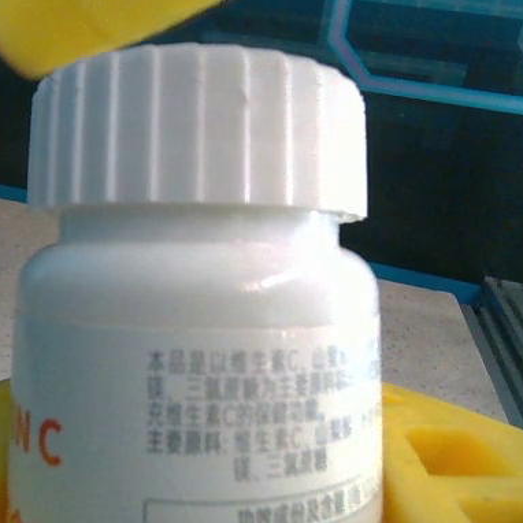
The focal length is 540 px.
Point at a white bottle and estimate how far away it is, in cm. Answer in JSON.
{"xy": [195, 377], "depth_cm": 4.4}
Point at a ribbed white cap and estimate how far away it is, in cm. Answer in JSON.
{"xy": [189, 122], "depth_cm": 4.8}
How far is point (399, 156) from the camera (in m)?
0.619
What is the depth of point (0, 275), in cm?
52.4
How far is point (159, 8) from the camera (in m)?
0.125
